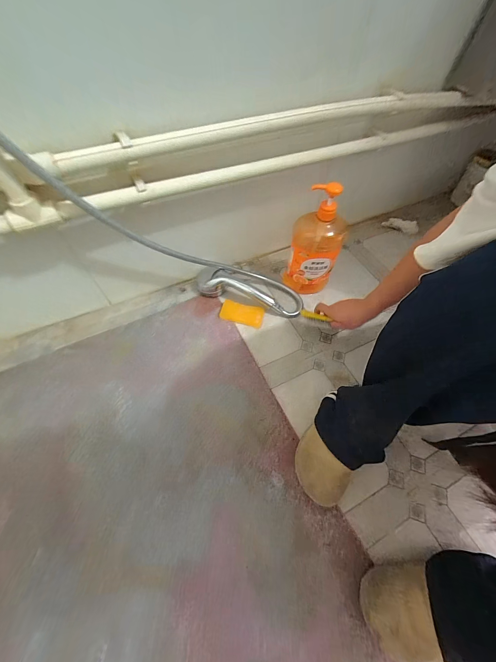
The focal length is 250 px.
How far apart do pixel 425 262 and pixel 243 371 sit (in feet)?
1.302

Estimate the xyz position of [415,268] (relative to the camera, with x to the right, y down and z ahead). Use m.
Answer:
(0.286, -0.108, 0.424)

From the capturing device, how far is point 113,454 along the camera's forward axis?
0.459 metres

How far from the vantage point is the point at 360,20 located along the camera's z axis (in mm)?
376

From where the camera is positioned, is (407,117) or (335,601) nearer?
(335,601)

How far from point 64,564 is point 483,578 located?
61.1 centimetres

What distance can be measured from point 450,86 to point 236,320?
0.700 metres

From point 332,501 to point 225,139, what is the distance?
624 mm

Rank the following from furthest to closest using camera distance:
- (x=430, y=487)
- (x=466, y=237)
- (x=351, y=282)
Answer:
1. (x=351, y=282)
2. (x=430, y=487)
3. (x=466, y=237)

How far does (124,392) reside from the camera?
1.712 feet

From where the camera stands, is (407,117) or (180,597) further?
(407,117)

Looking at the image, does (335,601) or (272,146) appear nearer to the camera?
(335,601)

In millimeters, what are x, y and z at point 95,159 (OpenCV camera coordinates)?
(-217, -243, 352)

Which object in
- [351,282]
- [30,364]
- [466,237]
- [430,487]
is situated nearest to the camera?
[466,237]

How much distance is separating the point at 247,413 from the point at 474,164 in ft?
3.682

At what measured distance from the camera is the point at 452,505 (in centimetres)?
43.5

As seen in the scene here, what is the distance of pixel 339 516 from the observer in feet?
1.389

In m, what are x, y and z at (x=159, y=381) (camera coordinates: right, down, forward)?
(-0.190, 0.110, 0.533)

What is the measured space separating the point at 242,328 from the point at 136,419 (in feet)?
0.989

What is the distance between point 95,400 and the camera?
0.513 meters

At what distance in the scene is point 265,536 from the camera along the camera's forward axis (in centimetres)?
41.0

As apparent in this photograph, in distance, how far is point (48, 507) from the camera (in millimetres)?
414

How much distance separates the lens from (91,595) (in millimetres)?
366
